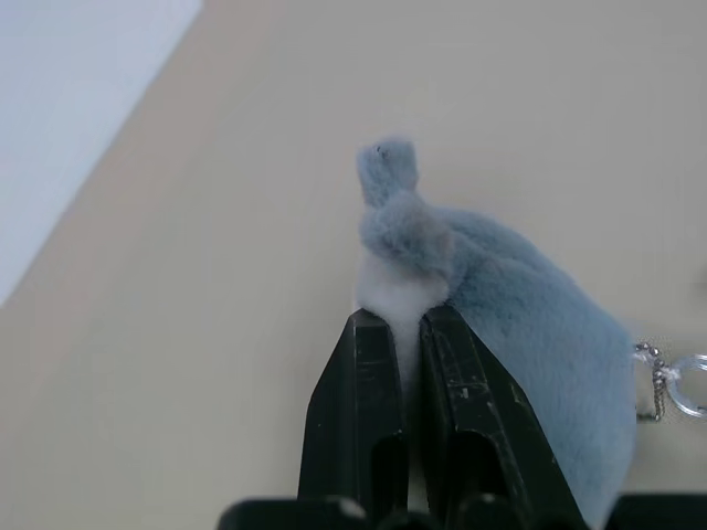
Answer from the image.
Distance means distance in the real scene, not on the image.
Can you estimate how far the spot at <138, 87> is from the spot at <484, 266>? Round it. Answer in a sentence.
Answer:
The estimated distance from the spot at <138, 87> to the spot at <484, 266> is 18in.
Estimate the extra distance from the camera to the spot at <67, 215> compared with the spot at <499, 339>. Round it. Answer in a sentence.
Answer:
The extra depth of the spot at <67, 215> over the spot at <499, 339> is 12in.
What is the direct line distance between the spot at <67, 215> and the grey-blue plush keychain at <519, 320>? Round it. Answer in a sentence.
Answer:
Measured point to point, the spot at <67, 215> and the grey-blue plush keychain at <519, 320> are 18in apart.
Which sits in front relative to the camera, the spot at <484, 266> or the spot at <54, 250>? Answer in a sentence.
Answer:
Of the spot at <484, 266> and the spot at <54, 250>, the shallower in depth is the spot at <484, 266>.
